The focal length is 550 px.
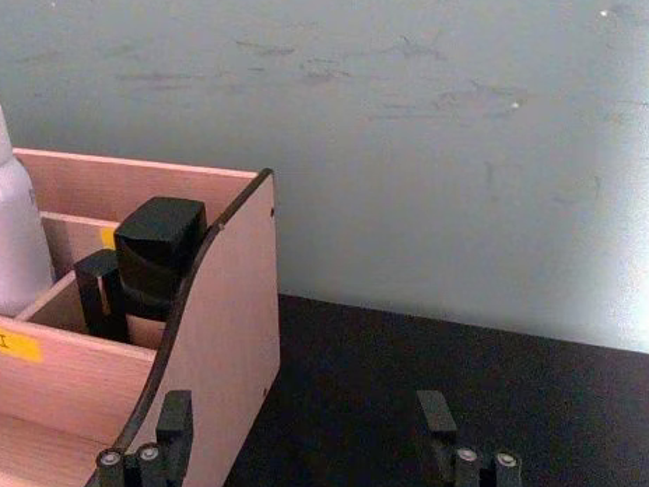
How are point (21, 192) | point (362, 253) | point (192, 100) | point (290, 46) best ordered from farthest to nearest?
point (362, 253)
point (192, 100)
point (290, 46)
point (21, 192)

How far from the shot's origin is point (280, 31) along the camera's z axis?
0.34 meters

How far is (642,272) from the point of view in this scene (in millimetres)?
365

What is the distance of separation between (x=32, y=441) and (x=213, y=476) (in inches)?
3.41

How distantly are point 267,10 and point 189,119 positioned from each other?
0.10m

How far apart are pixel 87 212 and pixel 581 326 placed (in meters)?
0.34

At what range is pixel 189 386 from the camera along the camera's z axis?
22.4 cm

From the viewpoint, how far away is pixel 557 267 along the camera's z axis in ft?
1.24

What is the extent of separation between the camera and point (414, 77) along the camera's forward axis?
0.34 meters

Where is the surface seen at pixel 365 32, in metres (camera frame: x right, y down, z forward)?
(0.025, -0.128, 0.334)

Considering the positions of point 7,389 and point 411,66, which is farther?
point 411,66

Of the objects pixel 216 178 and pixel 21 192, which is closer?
pixel 21 192

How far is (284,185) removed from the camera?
39.8cm

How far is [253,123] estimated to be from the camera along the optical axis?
1.249ft

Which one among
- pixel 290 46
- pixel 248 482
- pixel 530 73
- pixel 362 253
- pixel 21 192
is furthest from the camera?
pixel 362 253

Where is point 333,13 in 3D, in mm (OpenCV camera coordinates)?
(5, -140, 333)

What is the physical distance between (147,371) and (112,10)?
271 millimetres

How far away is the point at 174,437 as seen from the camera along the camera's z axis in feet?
0.47

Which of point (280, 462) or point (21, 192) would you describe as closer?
point (21, 192)

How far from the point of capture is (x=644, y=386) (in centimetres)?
34.8

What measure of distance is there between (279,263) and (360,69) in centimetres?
16.3

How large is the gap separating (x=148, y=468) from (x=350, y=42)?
0.28 metres

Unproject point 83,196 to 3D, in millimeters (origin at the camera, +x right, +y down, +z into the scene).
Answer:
(-148, -29, 326)
